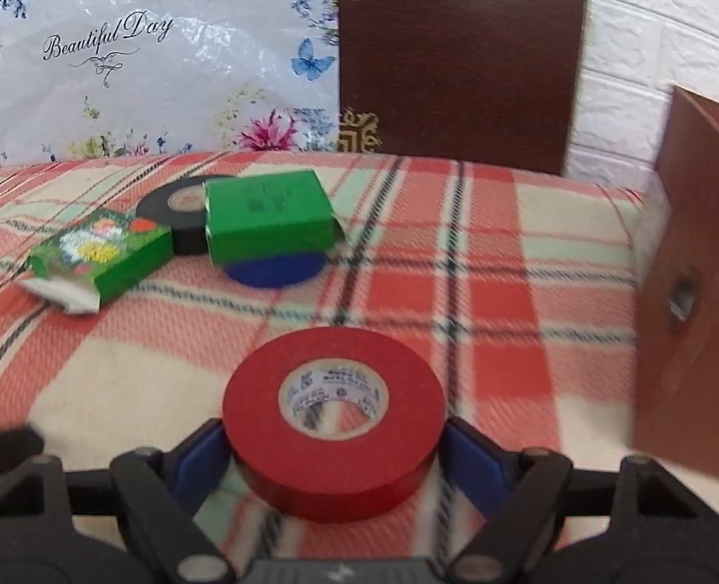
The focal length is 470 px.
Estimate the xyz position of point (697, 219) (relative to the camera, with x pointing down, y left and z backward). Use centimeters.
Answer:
(-2.8, -12.0, -13.3)

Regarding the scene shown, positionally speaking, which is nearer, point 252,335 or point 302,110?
point 252,335

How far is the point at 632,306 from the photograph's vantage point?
208 millimetres

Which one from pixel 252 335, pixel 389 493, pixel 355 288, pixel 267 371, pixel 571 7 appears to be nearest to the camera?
pixel 389 493

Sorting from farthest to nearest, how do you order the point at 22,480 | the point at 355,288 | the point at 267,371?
the point at 355,288
the point at 267,371
the point at 22,480

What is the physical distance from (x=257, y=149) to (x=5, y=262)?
240 millimetres

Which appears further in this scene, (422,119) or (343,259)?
(422,119)

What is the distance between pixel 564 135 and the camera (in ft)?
1.158

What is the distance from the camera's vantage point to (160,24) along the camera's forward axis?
344 mm

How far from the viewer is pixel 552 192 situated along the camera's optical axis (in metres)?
0.311

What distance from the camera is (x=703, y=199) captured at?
0.129 meters

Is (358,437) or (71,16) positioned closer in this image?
(358,437)

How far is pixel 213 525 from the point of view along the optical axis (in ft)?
0.380

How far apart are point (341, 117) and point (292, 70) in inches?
2.32

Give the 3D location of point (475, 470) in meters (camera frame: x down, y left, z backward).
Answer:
(0.044, -0.029, -0.108)

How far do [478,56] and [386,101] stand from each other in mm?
85

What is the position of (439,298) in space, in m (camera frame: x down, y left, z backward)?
(0.003, -0.037, -0.213)

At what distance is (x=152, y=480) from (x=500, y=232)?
23.3 cm

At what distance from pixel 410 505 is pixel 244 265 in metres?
0.137

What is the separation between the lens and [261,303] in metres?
0.210

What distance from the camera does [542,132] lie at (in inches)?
14.01

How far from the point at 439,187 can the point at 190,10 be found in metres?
0.269

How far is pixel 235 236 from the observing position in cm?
19.9
